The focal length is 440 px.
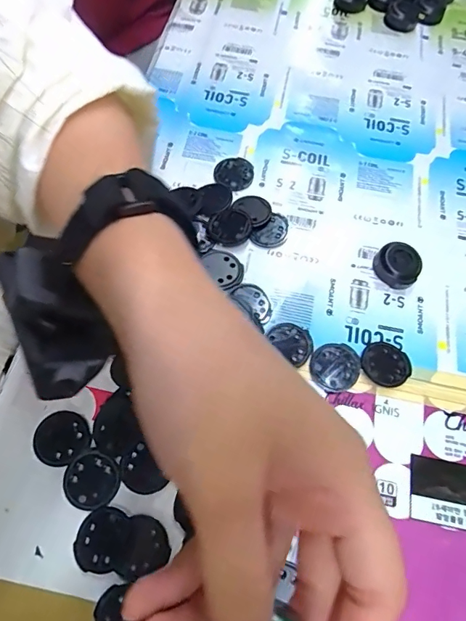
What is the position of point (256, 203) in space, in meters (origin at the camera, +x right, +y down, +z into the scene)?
(0.017, -0.078, 0.322)

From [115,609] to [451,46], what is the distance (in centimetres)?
52.1

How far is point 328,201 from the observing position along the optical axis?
0.329 meters

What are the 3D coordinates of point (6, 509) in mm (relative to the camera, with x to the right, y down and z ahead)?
(-119, 104, 231)

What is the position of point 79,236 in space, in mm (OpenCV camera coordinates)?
(-57, -28, 164)

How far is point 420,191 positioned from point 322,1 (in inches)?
9.73

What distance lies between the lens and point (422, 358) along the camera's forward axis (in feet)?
0.909

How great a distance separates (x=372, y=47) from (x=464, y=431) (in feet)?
1.158

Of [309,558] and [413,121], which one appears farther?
[413,121]

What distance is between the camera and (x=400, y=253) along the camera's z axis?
0.972 ft

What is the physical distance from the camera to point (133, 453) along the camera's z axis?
0.804 feet

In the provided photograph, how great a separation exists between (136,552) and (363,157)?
31.4 cm

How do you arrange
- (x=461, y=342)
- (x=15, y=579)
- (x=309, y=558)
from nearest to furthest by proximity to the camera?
(x=309, y=558)
(x=15, y=579)
(x=461, y=342)

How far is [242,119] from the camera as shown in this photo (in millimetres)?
364

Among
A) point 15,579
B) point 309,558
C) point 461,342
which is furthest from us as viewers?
point 461,342

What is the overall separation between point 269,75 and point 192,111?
0.263 ft

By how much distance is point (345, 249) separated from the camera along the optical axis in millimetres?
308

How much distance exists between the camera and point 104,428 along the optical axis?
247mm

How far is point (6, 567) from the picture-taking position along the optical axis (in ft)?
0.720

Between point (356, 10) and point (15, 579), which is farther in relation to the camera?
point (356, 10)

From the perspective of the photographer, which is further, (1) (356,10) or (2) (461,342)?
(1) (356,10)

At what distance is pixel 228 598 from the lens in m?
0.111

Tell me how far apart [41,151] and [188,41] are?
27.1 centimetres
